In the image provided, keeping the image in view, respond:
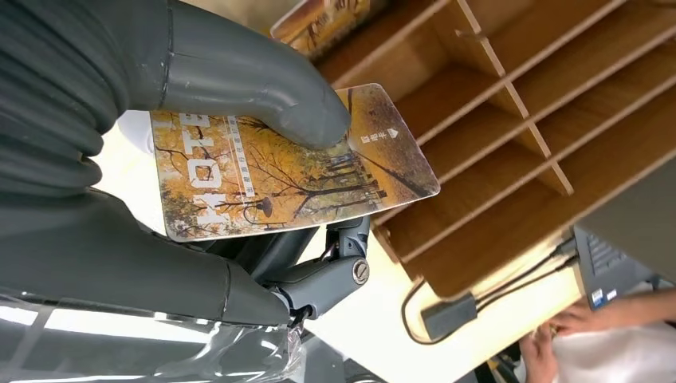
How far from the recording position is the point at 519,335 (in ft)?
1.755

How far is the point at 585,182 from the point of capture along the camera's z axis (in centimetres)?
21.2

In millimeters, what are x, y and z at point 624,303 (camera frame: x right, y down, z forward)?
(472, 176, 557)

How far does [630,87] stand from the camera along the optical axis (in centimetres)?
20.2

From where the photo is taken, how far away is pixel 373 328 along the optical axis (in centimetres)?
42.3

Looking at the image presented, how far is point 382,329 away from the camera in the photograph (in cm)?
43.0

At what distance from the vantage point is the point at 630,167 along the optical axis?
0.206 m

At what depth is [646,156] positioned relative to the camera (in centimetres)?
20.6

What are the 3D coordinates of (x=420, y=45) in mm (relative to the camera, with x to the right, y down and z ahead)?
(57, -103, 234)

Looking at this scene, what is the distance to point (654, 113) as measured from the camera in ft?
0.713

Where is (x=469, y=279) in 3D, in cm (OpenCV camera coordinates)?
(7.8, 4.9, 20.2)

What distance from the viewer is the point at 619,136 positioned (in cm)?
21.9
